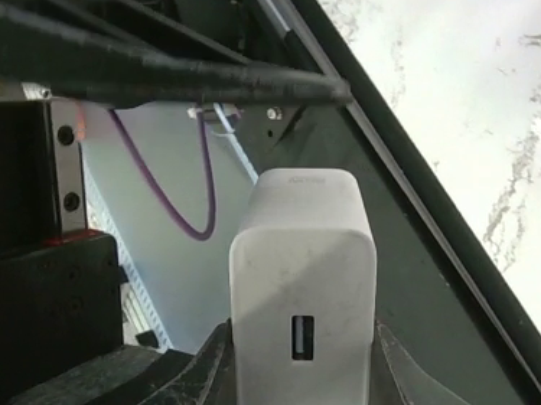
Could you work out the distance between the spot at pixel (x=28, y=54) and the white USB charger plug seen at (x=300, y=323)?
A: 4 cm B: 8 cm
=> B
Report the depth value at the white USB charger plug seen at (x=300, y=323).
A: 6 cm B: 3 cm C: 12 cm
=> C
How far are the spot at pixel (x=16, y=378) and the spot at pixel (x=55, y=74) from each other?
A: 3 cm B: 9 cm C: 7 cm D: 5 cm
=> B
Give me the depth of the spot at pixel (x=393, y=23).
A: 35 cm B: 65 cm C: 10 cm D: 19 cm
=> A
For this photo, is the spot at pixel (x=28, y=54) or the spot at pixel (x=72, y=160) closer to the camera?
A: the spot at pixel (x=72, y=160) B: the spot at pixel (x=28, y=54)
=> B
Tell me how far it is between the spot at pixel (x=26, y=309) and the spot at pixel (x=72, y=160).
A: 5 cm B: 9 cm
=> A
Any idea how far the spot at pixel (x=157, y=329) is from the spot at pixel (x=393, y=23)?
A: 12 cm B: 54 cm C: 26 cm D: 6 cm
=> B
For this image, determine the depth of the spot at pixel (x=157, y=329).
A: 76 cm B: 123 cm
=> A
